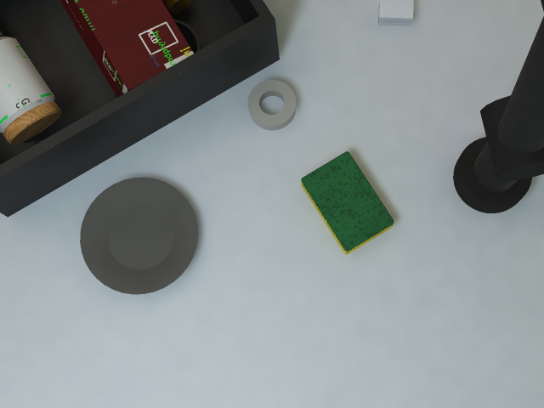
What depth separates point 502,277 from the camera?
3.384ft

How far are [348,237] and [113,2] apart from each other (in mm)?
394

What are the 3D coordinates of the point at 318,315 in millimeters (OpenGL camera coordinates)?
(56, -135, -1032)

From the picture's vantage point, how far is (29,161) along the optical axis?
3.188 feet

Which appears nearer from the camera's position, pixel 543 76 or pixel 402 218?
pixel 543 76

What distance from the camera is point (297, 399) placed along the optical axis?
3.318 feet

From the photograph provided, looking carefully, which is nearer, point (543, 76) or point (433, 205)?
point (543, 76)

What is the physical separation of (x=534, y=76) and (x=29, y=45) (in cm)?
70.0

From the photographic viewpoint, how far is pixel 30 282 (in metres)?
1.060

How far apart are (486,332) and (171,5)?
56.3 cm

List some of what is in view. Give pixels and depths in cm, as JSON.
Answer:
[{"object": "jar", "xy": [23, 95], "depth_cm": 97.8}]

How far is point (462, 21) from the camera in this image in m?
1.109

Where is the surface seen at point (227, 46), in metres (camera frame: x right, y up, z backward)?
(-0.051, 0.182, -0.988)

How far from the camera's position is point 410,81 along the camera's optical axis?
1.094 m

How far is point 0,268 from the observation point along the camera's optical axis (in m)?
1.066

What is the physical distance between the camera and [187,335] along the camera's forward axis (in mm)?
1035

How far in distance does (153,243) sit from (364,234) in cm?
25.9
